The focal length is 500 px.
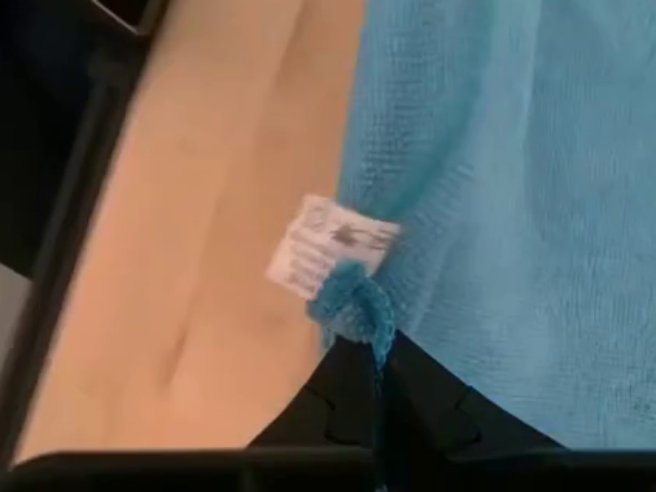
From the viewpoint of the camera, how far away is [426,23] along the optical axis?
0.537ft

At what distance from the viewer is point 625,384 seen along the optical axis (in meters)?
0.16

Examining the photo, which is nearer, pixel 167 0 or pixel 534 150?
pixel 534 150

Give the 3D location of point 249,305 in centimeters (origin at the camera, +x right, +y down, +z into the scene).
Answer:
(-3.1, 2.3, 19.7)

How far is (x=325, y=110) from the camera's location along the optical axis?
7.62 inches

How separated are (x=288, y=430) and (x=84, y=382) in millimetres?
182

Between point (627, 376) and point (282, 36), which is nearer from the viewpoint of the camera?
point (627, 376)

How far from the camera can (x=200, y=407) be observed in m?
0.20

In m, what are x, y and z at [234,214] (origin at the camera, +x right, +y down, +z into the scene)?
(-0.037, -0.013, 0.200)

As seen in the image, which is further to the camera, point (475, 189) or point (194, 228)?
point (194, 228)

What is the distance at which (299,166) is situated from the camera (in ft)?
0.64

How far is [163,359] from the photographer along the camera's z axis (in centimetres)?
20.3

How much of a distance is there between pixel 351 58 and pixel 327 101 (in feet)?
0.06

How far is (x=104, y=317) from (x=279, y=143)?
104 millimetres

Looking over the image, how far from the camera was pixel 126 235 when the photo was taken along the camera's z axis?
210 mm

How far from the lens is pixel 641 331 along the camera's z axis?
0.526 ft

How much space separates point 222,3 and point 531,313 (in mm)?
169

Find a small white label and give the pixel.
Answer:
(328, 248)
